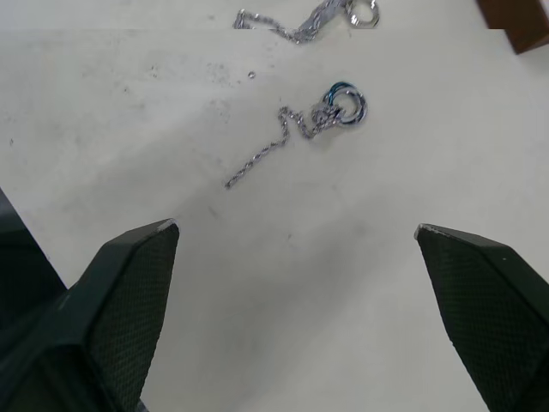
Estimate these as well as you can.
### Who's closer to the camera, pixel (120, 299) or pixel (312, 182)?
pixel (120, 299)

### Let me know the depth of pixel (292, 359). Use cm. Roughly is fine. Just the number.
15

### Estimate depth: pixel (104, 57). Use cm. Roughly is fine. Just the number.
16

### How far into the scene is pixel (283, 349), counting from the camera (cm)? Roughly is fine. Just the number.
15

### Could you work out the distance between pixel (82, 216) and pixel (283, 349) (cm)? Roughly is fine. Just the number.
11

### Next, the distance between pixel (292, 359) and pixel (81, 156). Use cm. Roughly is fine. Just the number.
13

### Distance from pixel (104, 57) to pixel (312, 182) (cm)? Roughly is fine. Just the number.
11

### Estimate the camera's range to pixel (81, 156). Use cm. Roughly is fine. Just the number.
15

